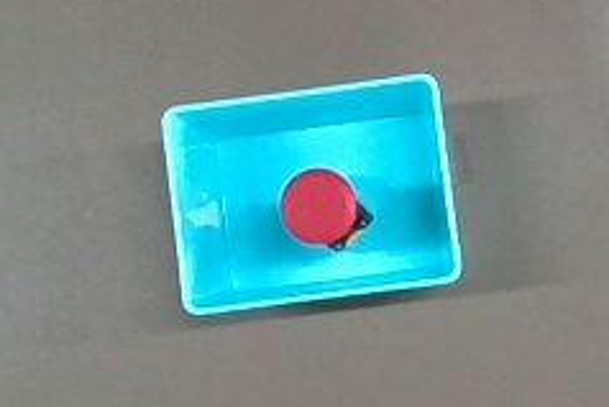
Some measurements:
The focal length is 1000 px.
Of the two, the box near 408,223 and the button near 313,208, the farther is the box.
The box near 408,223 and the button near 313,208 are 4 in apart.
